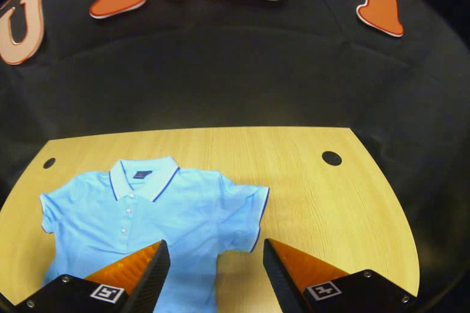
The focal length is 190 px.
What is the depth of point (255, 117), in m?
0.49
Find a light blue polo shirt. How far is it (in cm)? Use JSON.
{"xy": [136, 205], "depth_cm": 34.7}
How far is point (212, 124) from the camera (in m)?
0.52
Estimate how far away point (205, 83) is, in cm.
40.2
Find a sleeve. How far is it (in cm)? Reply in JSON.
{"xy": [241, 203], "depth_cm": 33.7}
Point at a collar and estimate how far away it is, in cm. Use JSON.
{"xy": [152, 188], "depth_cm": 37.1}
